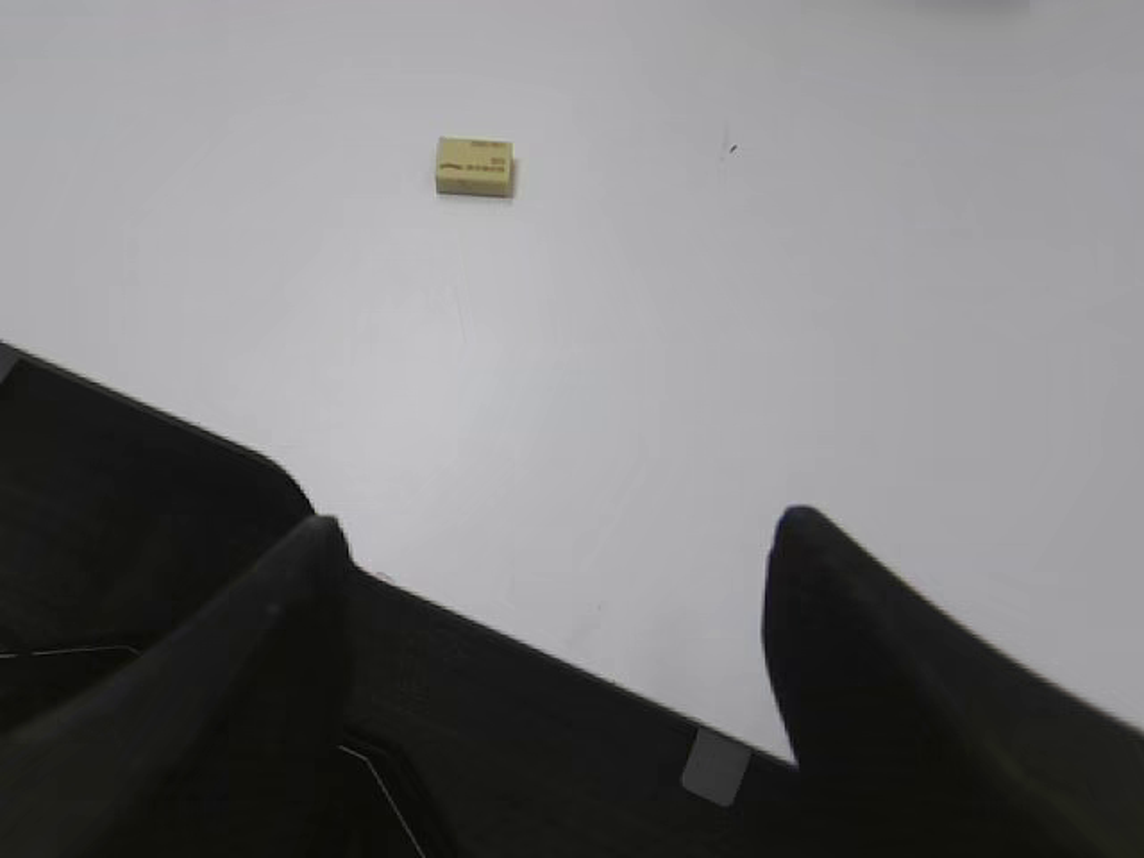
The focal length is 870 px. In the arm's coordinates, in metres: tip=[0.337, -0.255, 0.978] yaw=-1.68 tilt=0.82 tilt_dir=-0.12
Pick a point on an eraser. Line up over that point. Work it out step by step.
Eraser: pixel (471, 165)
Where the gripper would land: (547, 743)
Error right in the image ≈ -0.033 m
Error up in the image ≈ 0.209 m
Image right, in the arm's axes = (cos(yaw), sin(yaw)) = (cos(-1.68), sin(-1.68)) = (-0.109, -0.994)
Image up, in the arm's axes = (-sin(yaw), cos(yaw)) = (0.994, -0.109)
Move = error right × image right + error up × image up = -0.033 × (-0.109, -0.994) + 0.209 × (0.994, -0.109) = (0.211, 0.010) m
Target = tip + move = (0.337, -0.255) + (0.211, 0.010) = (0.548, -0.245) m
Distance to move = √(0.211² + 0.010²) = 0.211 m
Lined up already (within 0.02 m)? 0.211 ≥ 0.02, so no
